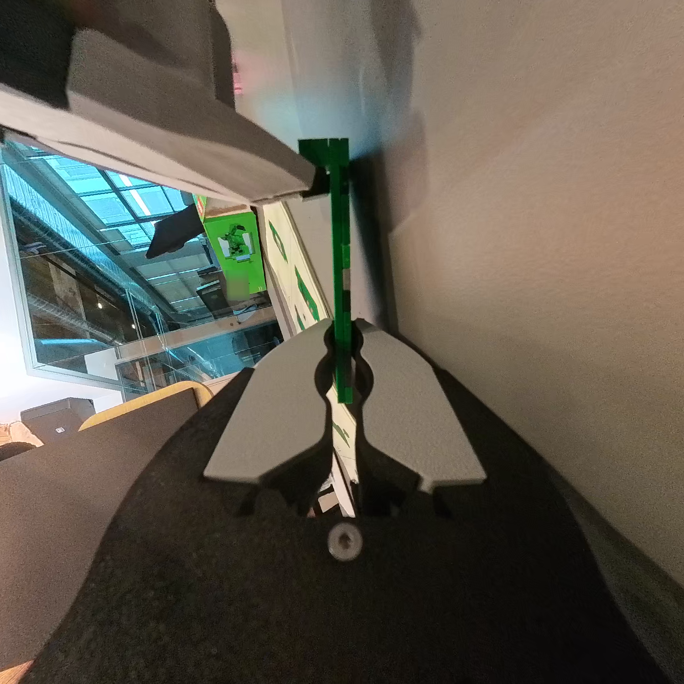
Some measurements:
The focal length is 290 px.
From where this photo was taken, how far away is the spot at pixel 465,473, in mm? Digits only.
65

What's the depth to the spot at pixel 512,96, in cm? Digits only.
5.2

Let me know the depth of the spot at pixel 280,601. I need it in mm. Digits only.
43

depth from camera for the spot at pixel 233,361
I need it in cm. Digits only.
426.8

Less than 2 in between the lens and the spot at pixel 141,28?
no

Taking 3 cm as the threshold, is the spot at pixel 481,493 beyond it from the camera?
yes

